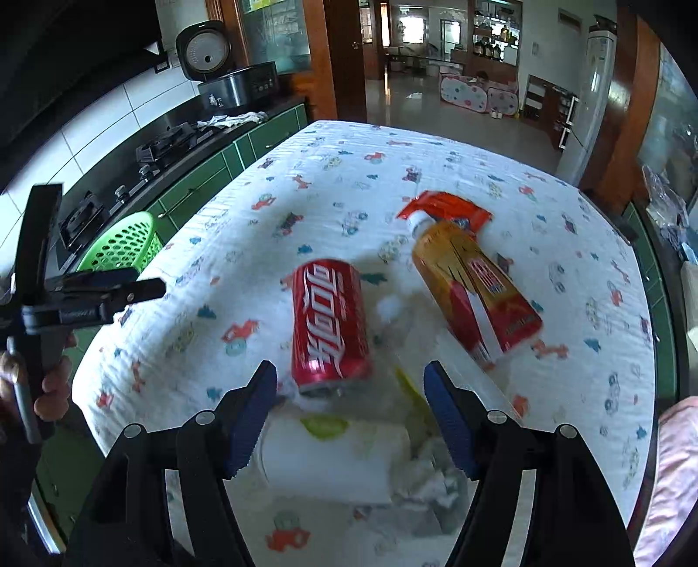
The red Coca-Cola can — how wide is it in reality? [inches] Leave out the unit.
2.2
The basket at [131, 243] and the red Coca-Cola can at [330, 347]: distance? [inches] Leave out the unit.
23.7
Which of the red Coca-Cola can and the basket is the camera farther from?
basket
